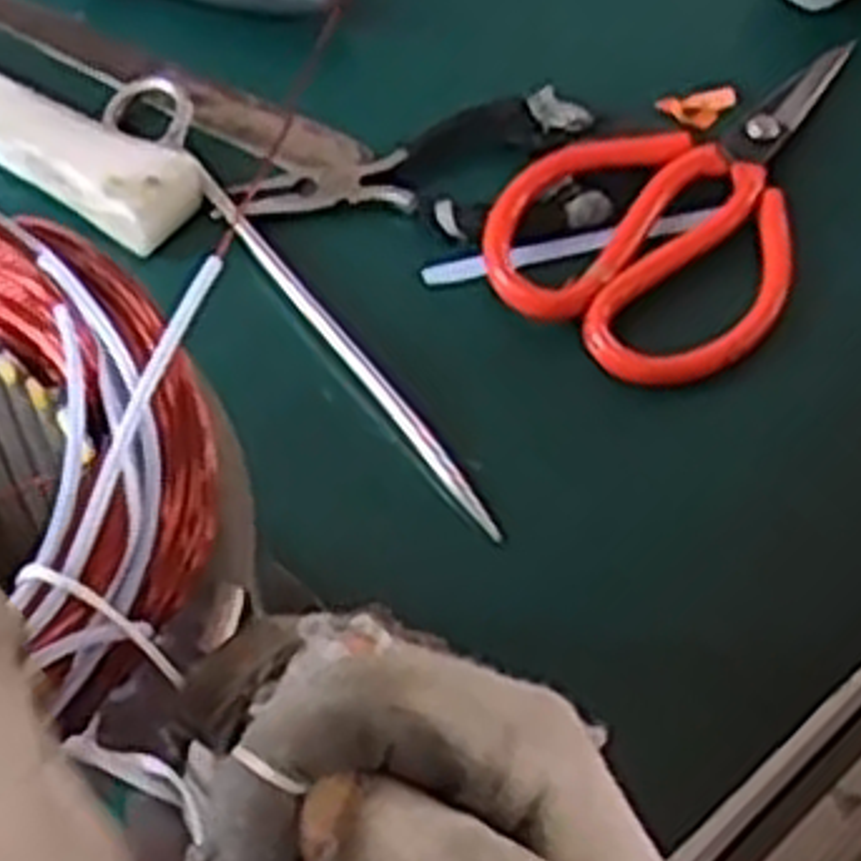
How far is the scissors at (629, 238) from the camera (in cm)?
50.5
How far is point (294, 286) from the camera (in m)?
0.486
